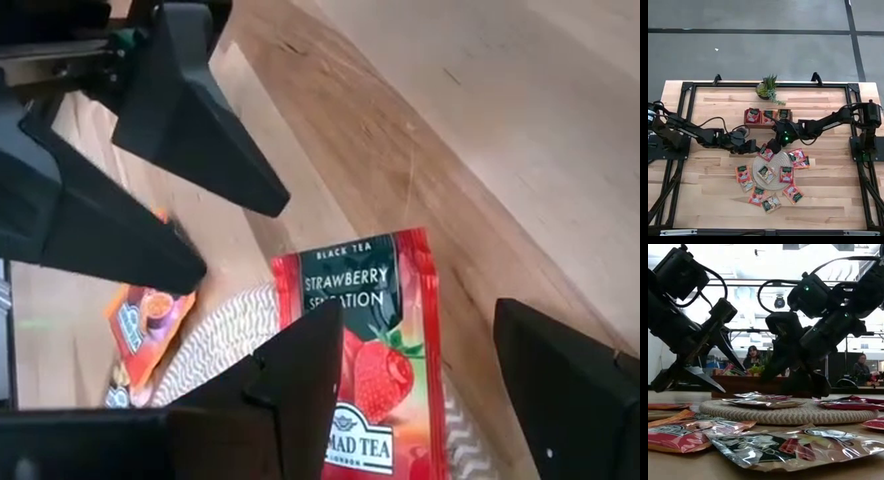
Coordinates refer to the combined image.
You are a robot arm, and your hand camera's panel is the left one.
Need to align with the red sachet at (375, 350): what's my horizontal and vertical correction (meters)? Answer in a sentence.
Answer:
Shift it 0.014 m left and 0.015 m down.
